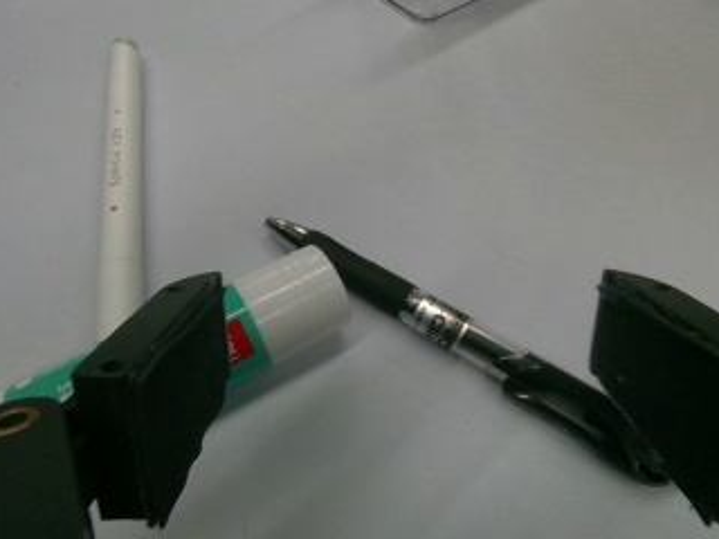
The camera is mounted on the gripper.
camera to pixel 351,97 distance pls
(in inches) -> The estimated depth of pixel 351,97 from the camera is 8.3 inches.
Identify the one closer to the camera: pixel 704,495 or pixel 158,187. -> Of pixel 158,187 and pixel 704,495, the one nearer the lens is pixel 704,495.
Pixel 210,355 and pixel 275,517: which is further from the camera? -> From the camera's viewpoint, the farther of pixel 210,355 and pixel 275,517 is pixel 275,517.
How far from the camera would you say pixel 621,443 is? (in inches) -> The estimated depth of pixel 621,443 from the camera is 5.1 inches.
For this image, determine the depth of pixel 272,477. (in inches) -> From the viewpoint of this photo, pixel 272,477 is 5.0 inches away.
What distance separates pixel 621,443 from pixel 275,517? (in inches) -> Pixel 621,443 and pixel 275,517 are 3.6 inches apart.
